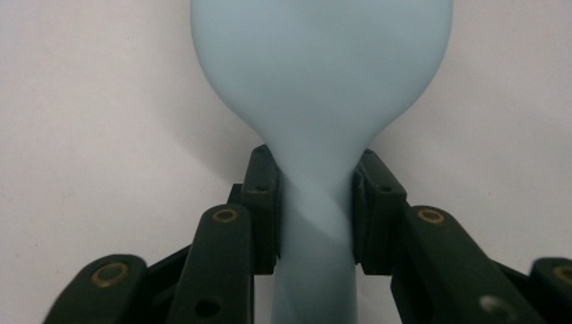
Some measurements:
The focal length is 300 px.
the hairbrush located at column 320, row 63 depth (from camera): 6.6 cm
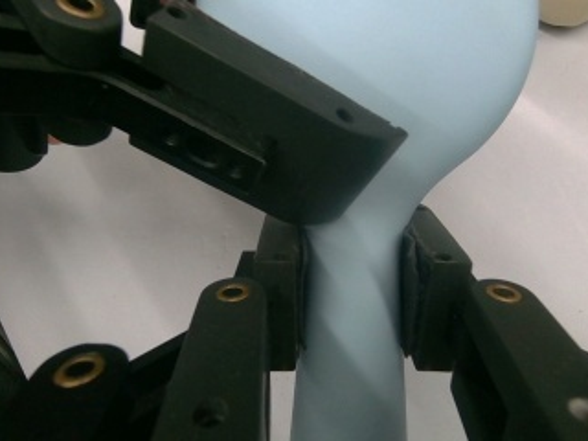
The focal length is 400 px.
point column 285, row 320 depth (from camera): 7.4 cm
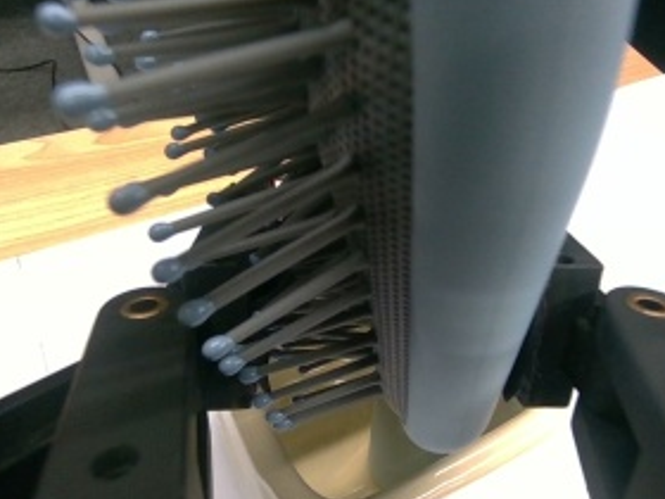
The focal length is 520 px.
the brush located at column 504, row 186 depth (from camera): 5.2 cm
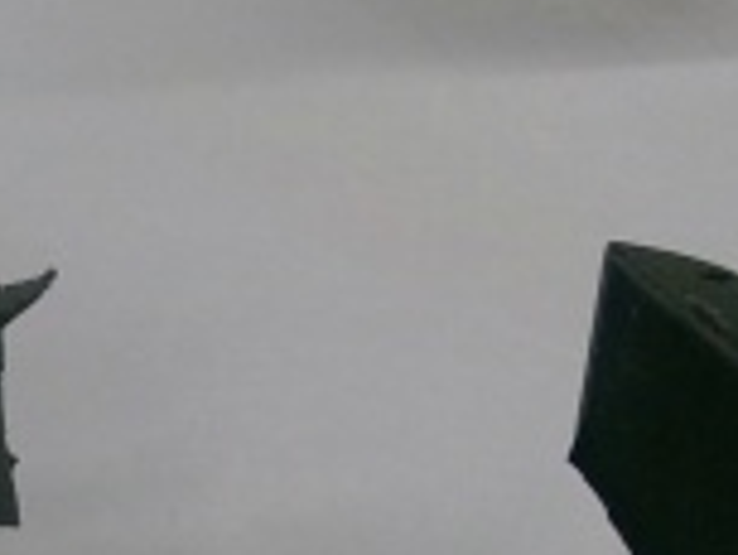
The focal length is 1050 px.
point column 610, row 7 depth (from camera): 33.2 cm
